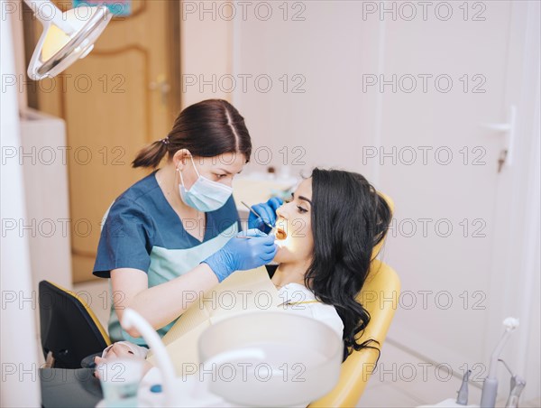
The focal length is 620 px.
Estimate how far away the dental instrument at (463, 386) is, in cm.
131.1
